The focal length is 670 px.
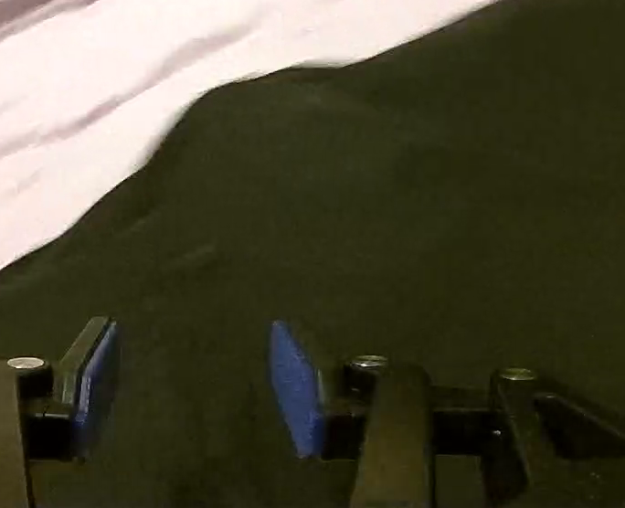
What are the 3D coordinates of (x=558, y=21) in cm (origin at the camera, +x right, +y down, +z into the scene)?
(10.4, -9.0, 25.3)

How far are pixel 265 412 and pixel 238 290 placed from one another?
53 mm

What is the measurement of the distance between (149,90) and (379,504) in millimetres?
422

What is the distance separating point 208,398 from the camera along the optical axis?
0.687 ft

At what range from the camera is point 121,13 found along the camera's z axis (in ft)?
1.806

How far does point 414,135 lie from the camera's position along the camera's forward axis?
0.253m

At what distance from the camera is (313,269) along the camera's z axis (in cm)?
23.4

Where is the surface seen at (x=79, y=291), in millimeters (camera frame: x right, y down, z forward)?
(-91, 16, 255)

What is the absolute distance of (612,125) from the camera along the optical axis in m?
0.225

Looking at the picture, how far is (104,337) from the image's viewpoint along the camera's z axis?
0.367 feet

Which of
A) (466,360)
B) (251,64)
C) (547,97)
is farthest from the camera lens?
(251,64)

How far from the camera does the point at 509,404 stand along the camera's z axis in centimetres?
8.7

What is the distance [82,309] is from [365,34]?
0.836 feet

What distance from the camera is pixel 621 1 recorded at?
0.246 metres

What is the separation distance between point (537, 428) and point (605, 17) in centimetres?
22.0

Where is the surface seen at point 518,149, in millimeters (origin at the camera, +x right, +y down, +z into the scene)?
(75, -35, 234)

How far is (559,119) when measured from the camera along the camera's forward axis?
0.768ft

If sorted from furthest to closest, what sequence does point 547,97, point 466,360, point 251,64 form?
point 251,64, point 547,97, point 466,360

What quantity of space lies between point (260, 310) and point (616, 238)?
0.119 meters

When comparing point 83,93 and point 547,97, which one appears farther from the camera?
point 83,93

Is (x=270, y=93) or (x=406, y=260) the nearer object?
(x=406, y=260)

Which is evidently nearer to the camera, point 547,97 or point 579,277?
point 579,277

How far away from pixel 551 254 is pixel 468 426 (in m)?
0.127
